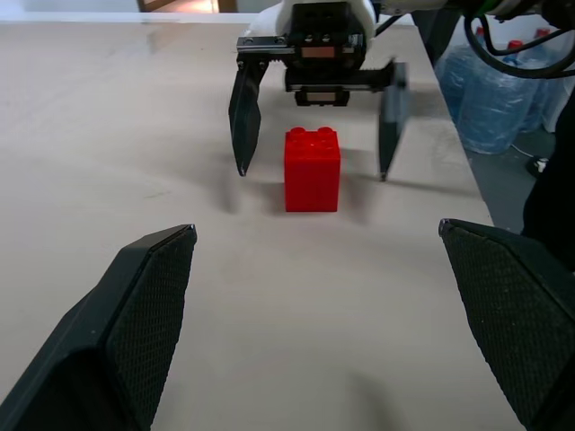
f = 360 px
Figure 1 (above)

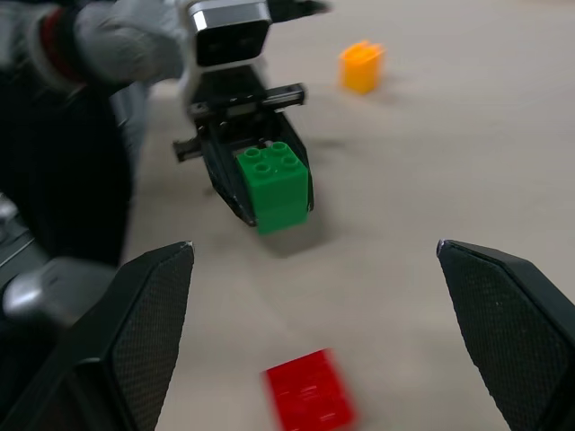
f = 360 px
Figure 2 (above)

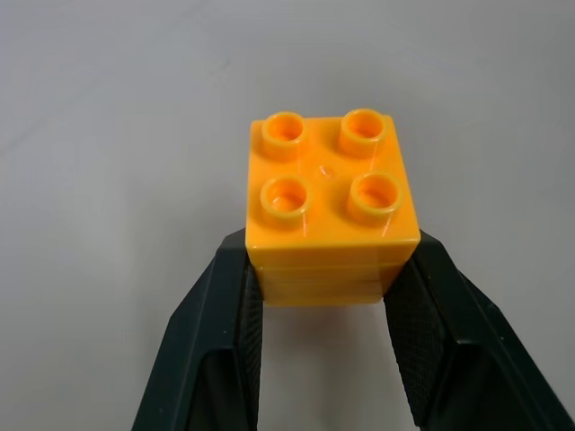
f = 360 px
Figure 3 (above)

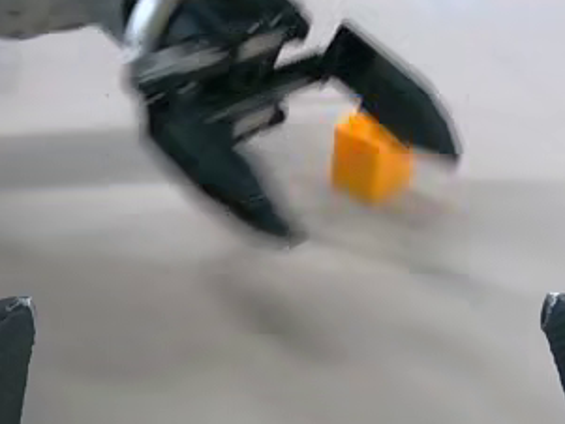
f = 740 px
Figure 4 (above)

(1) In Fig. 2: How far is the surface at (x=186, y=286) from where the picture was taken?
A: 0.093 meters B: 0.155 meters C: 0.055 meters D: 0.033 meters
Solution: A
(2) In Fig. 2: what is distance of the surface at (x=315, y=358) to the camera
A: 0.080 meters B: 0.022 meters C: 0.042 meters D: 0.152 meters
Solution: D
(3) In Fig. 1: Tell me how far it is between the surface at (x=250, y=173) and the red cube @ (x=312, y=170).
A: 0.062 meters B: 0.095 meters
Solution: A
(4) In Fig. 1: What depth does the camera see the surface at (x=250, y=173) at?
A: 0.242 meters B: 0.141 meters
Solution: A
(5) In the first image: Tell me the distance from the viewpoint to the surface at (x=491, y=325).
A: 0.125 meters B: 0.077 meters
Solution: B
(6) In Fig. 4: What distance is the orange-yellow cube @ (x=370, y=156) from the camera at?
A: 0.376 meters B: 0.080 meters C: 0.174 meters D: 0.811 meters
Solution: A
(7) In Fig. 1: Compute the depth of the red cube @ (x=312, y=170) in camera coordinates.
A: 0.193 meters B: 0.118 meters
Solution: A
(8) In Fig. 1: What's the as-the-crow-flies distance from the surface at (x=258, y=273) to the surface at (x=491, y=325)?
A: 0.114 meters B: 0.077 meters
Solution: A
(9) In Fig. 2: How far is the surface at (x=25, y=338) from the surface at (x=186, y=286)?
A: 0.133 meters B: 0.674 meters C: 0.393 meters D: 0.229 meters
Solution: C
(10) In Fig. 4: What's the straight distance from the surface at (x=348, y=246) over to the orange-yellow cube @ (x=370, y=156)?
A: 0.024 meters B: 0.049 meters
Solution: B
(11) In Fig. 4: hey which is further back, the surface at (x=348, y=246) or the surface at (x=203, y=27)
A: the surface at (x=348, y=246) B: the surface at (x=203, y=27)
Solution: A
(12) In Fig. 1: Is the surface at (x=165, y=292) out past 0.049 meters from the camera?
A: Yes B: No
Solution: A
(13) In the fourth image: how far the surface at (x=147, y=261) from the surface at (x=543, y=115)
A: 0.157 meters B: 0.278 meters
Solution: B
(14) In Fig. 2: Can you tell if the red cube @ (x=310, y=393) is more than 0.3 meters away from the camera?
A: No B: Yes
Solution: A
